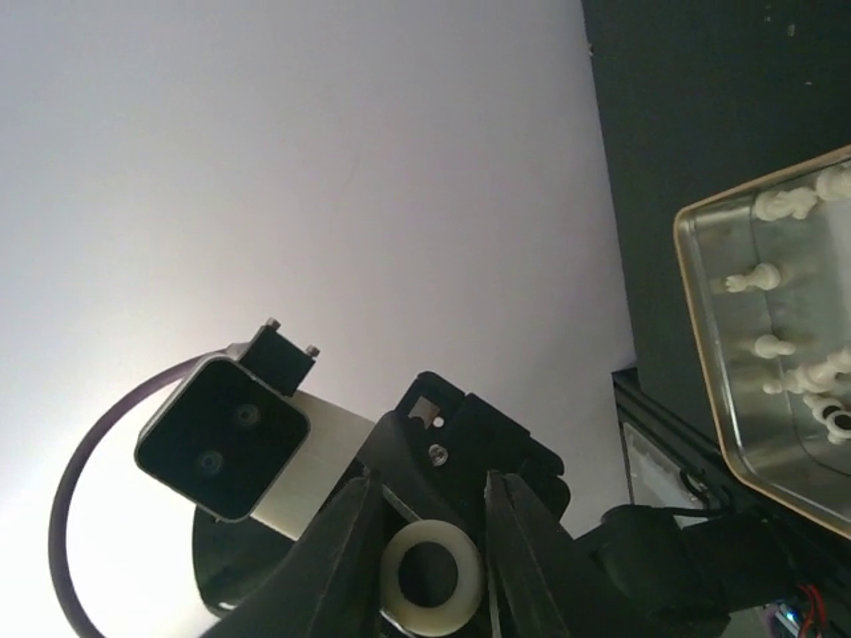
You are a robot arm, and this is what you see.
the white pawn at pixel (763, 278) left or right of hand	right
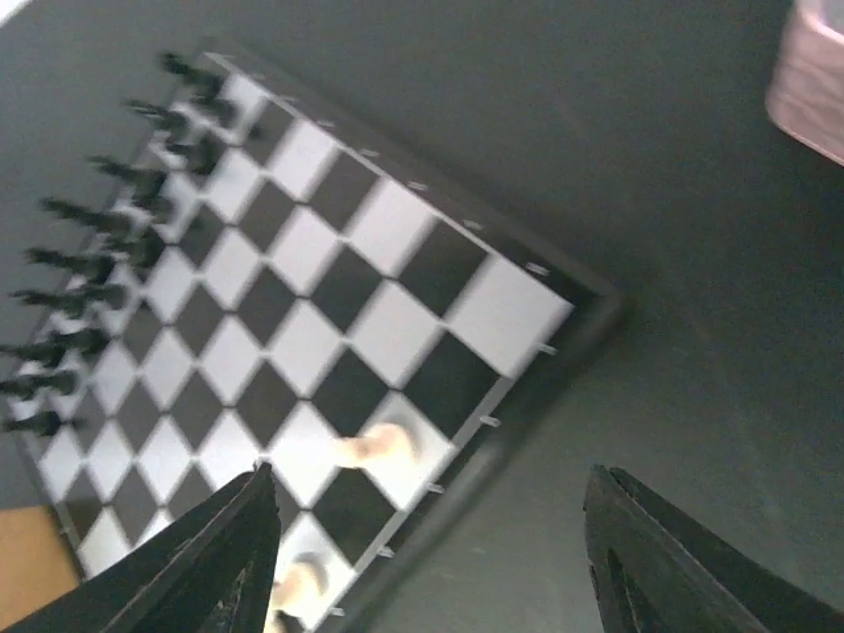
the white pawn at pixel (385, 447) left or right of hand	left
